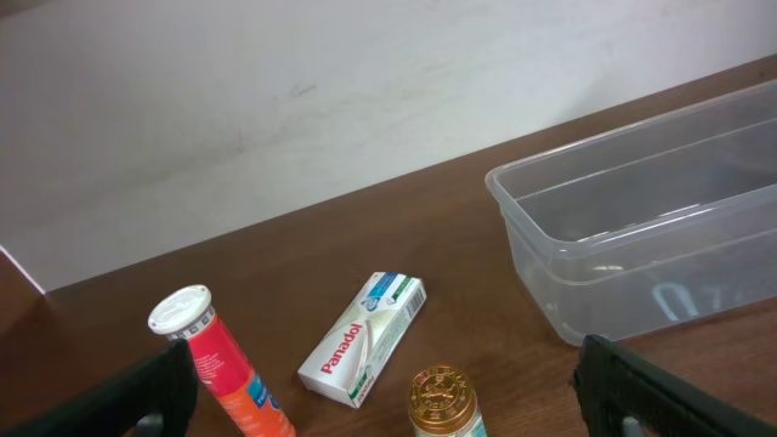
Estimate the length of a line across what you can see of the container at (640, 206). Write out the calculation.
True span ≈ 15.7 cm
Endpoints: (629, 125), (689, 320)
Span in the image = √((689 − 629)² + (320 − 125)²) = 204 px
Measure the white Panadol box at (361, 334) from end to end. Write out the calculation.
True span ≈ 11.7 cm
Endpoints: (325, 394), (398, 274)
Span in the image = √((398 − 325)² + (394 − 274)²) = 140 px
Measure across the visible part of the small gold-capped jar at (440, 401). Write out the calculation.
True span ≈ 3.7 cm
Endpoints: (408, 401), (476, 401)
Span in the image = 476 − 408 = 68 px
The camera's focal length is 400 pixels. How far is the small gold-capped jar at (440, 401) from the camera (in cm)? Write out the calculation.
Depth = focal length × true span ÷ span in the image = 400 × 3.7 ÷ 68 = 21.8 cm
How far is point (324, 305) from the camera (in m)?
0.401
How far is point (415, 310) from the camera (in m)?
0.346
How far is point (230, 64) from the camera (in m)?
0.521
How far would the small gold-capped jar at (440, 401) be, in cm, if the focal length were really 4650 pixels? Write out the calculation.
Depth = focal length × true span ÷ span in the image = 4650 × 3.7 ÷ 68 = 253.0 cm
